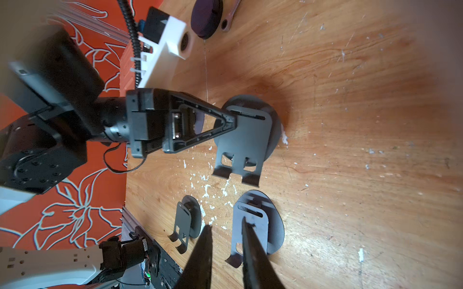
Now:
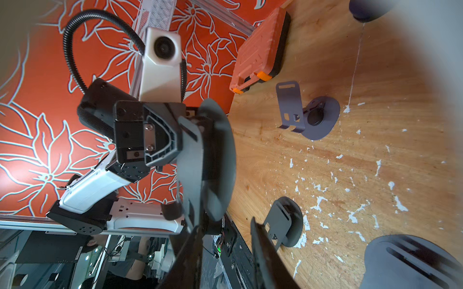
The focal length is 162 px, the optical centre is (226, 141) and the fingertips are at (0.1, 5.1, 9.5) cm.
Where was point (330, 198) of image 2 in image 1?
[211, 183]
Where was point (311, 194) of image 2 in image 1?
[201, 185]
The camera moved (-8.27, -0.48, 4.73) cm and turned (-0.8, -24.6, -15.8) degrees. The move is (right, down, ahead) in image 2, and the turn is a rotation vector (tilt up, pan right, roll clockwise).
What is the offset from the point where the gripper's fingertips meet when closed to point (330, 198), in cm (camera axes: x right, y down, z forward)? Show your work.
In image 1: (211, 183)
Lens distortion: small
With the camera's turn undone = (211, 183) rotated by (0.8, 24.6, 15.8) degrees = (270, 186)
Shift in x = 270 − 330 = -60 px
Pixels from centre = 270 − 226 = 44 px
Depth = (focal length × move right − pixels from centre × move ahead) ÷ shift = (162 × (-8.27) − 44 × 4.73) ÷ (-60) = (-1339.74 − 208.12) ÷ (-60) = -1547.86 ÷ (-60) = 25.8 cm
Right of the camera ≈ 16.5 cm
Down from the camera ≈ 8.5 cm
From the fingertips = (right, down, depth) − fingertips = (16.5, 8.5, 25.8) − (0.1, 5.1, 9.5) = (16.4, 3.4, 16.3) cm
Is that point where the fingertips would close? no
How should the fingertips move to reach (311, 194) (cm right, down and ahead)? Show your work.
In image 1: (201, 185)
Lens distortion: small
With the camera's turn undone = (201, 185) rotated by (0.8, 24.6, 15.8) degrees = (260, 184)
Shift in x = 260 − 311 = -51 px
Pixels from centre = 260 − 226 = 34 px
Depth = (focal length × move right − pixels from centre × move ahead) ÷ shift = (162 × (-8.27) − 34 × 4.73) ÷ (-51) = (-1339.74 − 160.82) ÷ (-51) = -1500.56 ÷ (-51) = 29.4 cm
Right of the camera ≈ 15.5 cm
Down from the camera ≈ 9.1 cm
From the fingertips = (right, down, depth) − fingertips = (15.5, 9.1, 29.4) − (0.1, 5.1, 9.5) = (15.4, 4.0, 19.9) cm
Is that point where the fingertips would close? no
